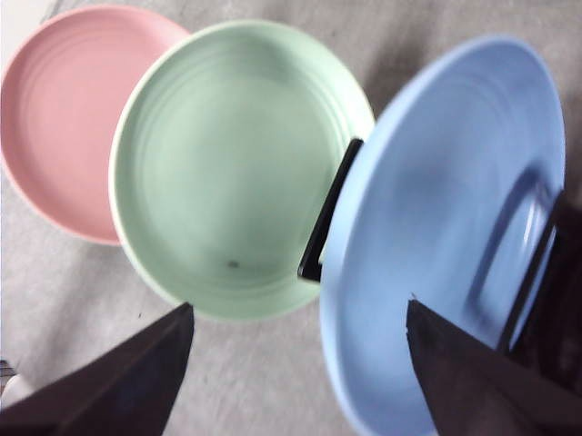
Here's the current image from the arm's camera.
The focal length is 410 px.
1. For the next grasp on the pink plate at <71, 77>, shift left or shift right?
For the pink plate at <71, 77>, it's left.
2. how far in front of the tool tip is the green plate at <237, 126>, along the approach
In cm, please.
Around 18 cm forward.
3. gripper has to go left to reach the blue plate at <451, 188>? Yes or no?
No.
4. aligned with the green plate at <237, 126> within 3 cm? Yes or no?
No.
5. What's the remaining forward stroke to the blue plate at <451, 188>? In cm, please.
It's 10 cm.
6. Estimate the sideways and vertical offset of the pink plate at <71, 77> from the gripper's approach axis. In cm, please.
Move 19 cm left and 6 cm up.
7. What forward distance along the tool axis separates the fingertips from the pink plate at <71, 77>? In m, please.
0.27 m along the approach axis.
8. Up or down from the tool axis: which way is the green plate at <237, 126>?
The gripper should go up.
